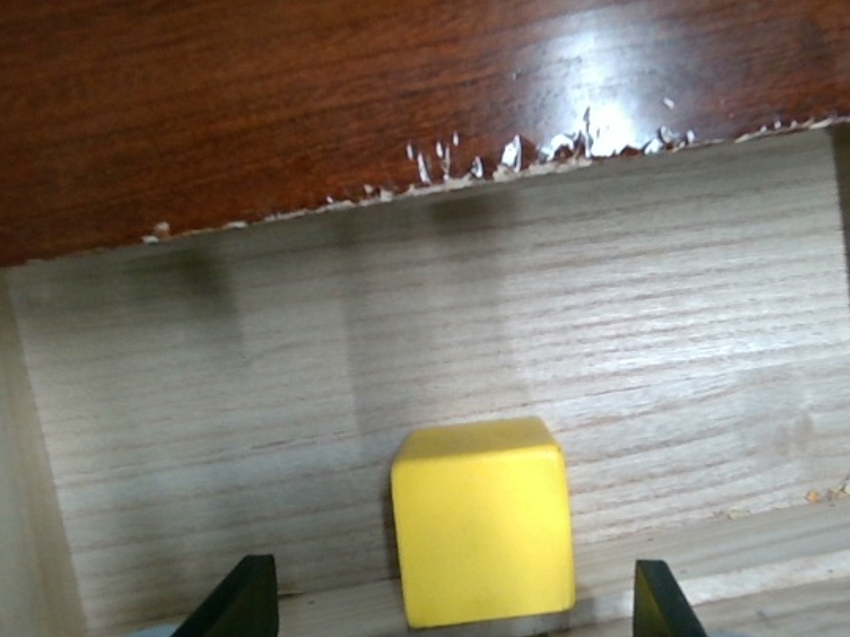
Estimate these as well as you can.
1. you need to point at the yellow block - up or down in your camera picture?
up
2. Looking at the image, how far left or right of the fingertips is the yellow block in centimetres?
right by 0.5
3. How far does the hand have to reach forward to get level with the yellow block in centimetres?
1.5
